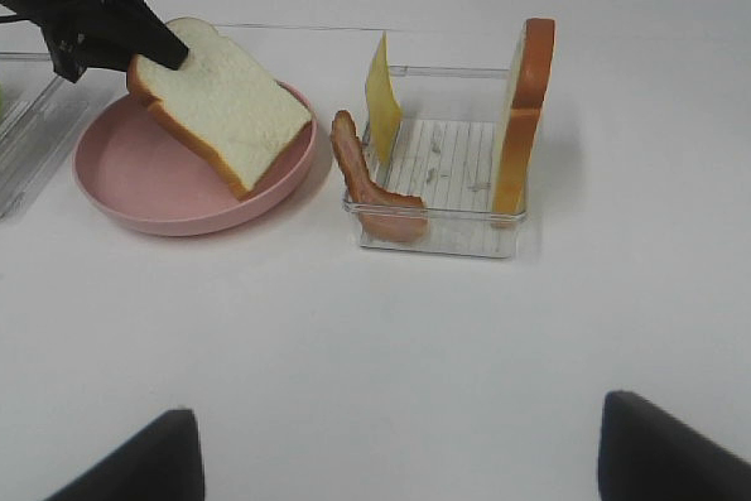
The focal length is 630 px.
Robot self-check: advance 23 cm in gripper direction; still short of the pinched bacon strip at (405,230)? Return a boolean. True
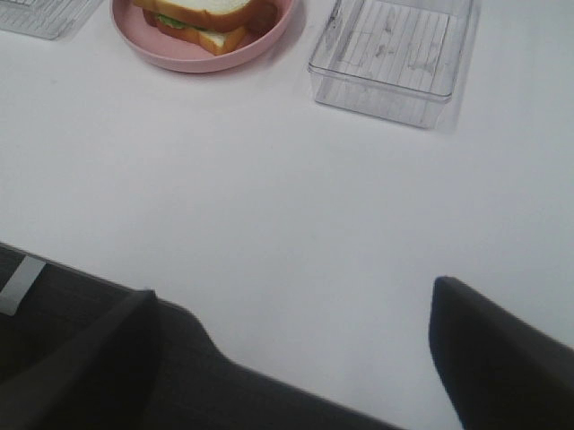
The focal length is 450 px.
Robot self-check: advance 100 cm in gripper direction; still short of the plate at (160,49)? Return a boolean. False
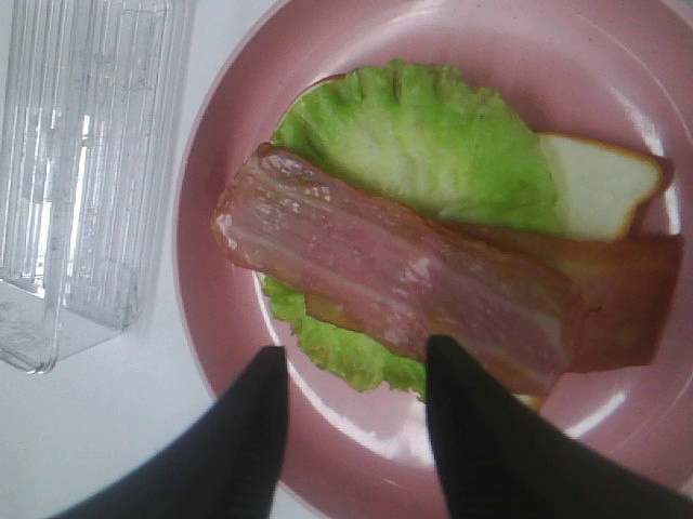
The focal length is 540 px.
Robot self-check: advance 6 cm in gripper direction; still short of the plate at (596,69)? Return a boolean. True
